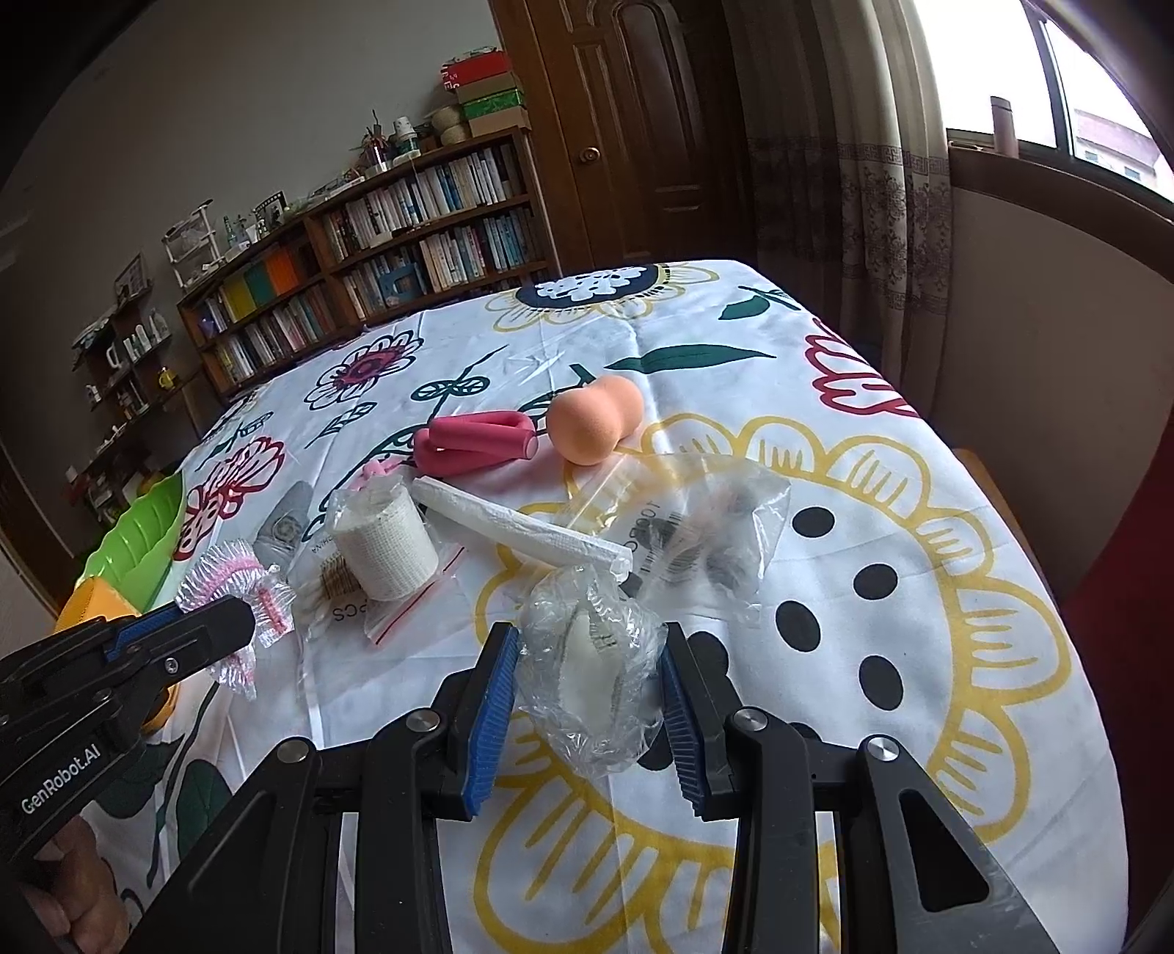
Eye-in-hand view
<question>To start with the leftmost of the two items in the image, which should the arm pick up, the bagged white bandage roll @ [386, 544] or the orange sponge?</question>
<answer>the bagged white bandage roll</answer>
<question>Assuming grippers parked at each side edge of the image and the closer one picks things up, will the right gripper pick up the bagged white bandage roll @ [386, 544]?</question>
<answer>no</answer>
